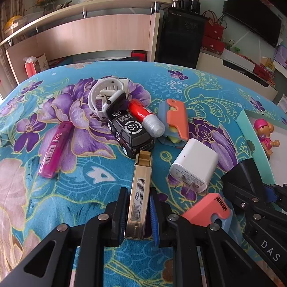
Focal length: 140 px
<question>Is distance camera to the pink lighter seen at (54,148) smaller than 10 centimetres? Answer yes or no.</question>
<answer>no</answer>
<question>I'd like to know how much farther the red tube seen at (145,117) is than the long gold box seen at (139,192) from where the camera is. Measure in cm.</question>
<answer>4.7</answer>
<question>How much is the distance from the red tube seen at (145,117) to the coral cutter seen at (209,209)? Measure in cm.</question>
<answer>11.5</answer>
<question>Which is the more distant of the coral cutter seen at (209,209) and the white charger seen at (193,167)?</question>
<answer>white charger</answer>
